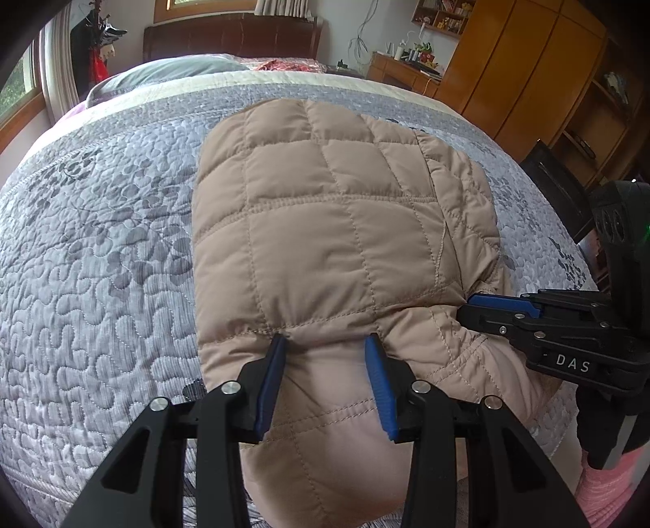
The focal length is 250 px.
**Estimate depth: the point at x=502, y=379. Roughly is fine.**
About 4 inches from the camera.

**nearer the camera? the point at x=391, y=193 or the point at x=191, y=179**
The point at x=391, y=193, I think.

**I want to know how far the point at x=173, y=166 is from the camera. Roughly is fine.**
Maybe 9 inches.

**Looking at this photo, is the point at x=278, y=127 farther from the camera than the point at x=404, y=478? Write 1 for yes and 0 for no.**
1

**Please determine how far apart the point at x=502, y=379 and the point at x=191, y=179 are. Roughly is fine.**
Around 12 inches, point to point.

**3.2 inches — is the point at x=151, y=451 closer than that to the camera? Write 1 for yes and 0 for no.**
1

